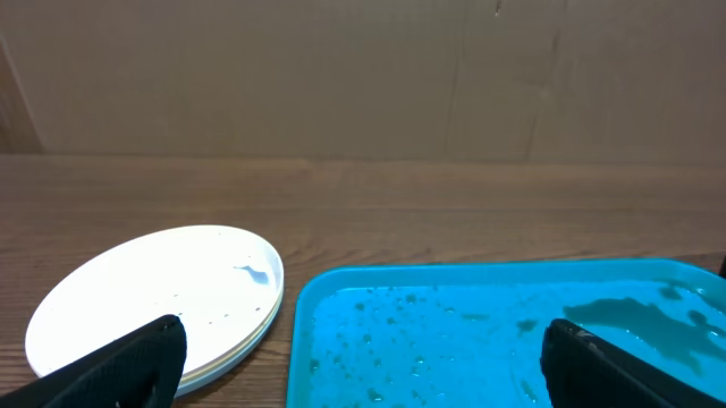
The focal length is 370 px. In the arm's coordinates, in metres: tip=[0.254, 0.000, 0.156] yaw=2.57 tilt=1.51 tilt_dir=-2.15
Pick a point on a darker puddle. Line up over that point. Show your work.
Darker puddle: at (624, 317)
Going straight down, the gripper lands: below the image
Offset right in the image ≈ 0.239 m
Offset up in the image ≈ 0.166 m
Image right, in the arm's axes = (cos(yaw), sin(yaw)) = (cos(2.57), sin(2.57)) = (-0.841, 0.541)
Image up, in the arm's axes = (-sin(yaw), cos(yaw)) = (-0.541, -0.841)
Move = offset right × image right + offset up × image up = 0.239 × (-0.841, 0.541) + 0.166 × (-0.541, -0.841) = (-0.291, -0.010) m
Target = tip + move = (0.254, 0.000) + (-0.291, -0.010) = (-0.037, -0.010) m
Distance to move = √((-0.291)² + (-0.010)²) = 0.291 m
Lined up before the move (within 0.02 m)? 0.291 ≥ 0.02, so no
